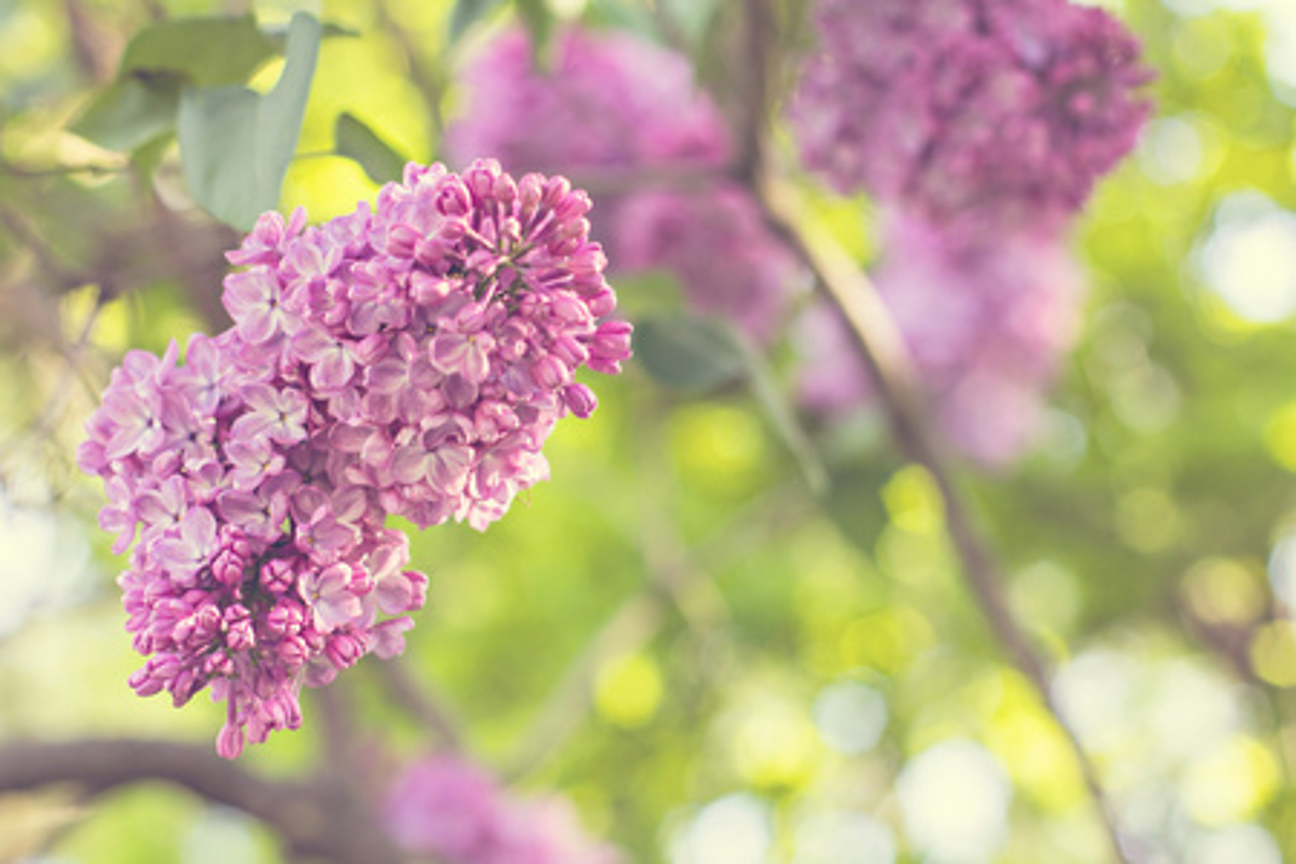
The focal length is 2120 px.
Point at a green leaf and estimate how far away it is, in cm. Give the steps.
Position in the image: (246, 133)
Edge pixels: (205, 208), (312, 18)
Size in pixels = √((312 - 205)² + (208 - 18)²) = 218 px
Actual size ≈ 4.8 cm
Depth = focal length × actual size / size in pixels = 2120 × 4.8 / 218 = 46.7 cm
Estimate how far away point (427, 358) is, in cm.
38.6
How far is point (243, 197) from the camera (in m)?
0.461
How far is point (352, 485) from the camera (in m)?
0.397
